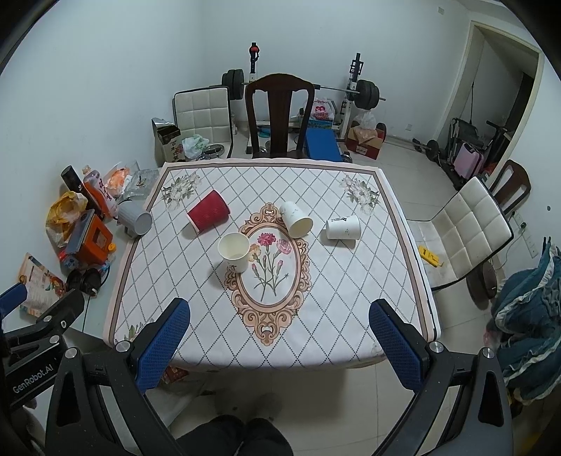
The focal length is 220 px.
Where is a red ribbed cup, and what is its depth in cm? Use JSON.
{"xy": [208, 215], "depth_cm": 57.3}
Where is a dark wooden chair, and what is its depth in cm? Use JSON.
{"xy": [277, 116], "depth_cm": 121.3}
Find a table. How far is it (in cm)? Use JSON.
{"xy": [196, 337], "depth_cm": 44.1}
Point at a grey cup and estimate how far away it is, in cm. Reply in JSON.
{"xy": [135, 219], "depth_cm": 53.5}
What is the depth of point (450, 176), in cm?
212.6
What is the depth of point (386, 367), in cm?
98.7
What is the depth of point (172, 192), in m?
0.703
